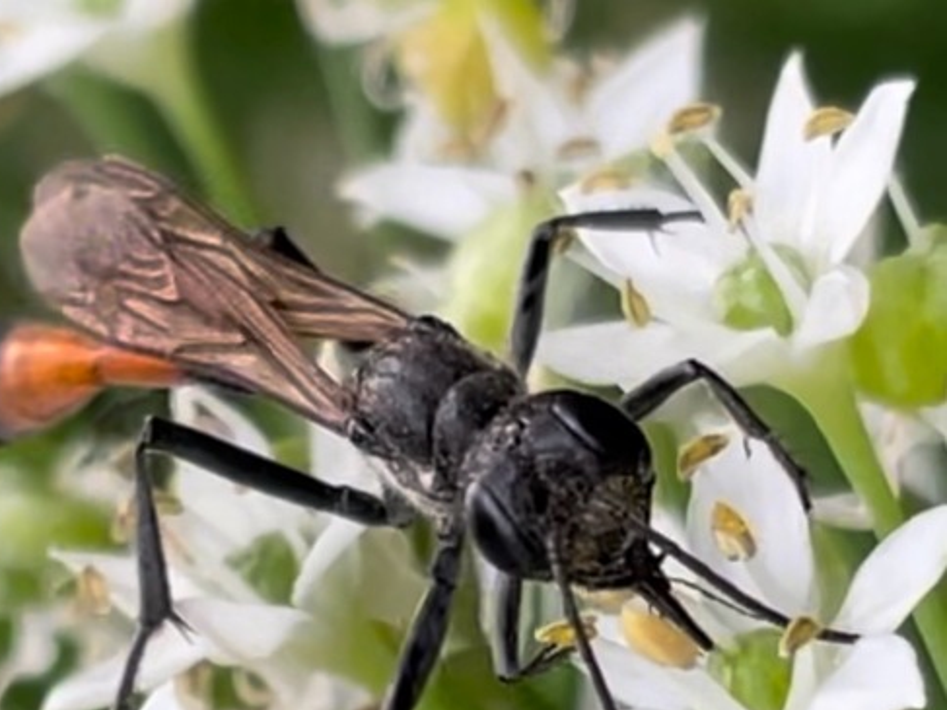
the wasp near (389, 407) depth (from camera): 3.7in
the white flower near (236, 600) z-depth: 3.5in
